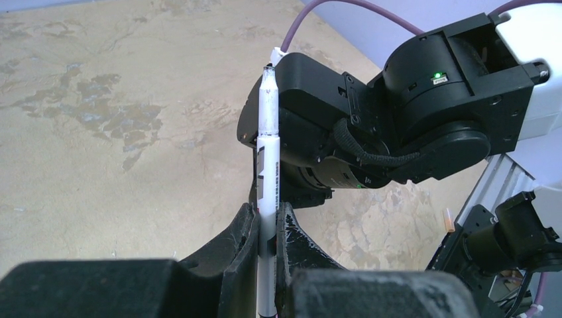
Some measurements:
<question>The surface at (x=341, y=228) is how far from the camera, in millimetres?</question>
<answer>407 mm or so.</answer>
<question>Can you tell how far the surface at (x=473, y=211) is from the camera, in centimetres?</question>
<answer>It's about 48.9 cm away.</answer>
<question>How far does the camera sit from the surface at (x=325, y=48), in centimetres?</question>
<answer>The surface at (x=325, y=48) sits about 64.7 cm away.</answer>
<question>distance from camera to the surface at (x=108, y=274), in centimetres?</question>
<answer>3.2 cm.</answer>
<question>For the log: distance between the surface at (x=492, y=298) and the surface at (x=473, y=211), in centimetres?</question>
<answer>Estimated: 13.9 cm.</answer>
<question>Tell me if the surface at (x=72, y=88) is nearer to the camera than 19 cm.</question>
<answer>Nope</answer>
